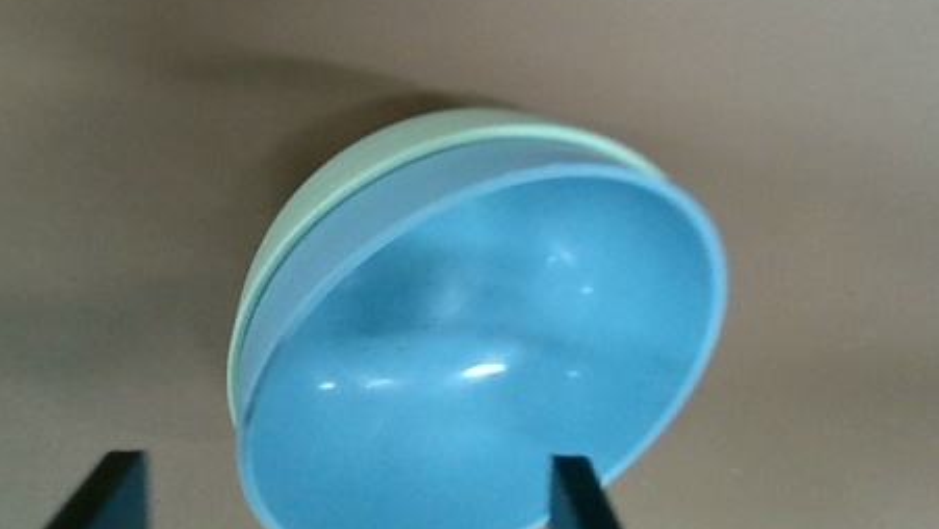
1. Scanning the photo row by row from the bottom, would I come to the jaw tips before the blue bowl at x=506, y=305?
Yes.
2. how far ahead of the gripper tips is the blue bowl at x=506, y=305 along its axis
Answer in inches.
3.8 in.
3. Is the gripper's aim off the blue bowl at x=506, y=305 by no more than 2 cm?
No.
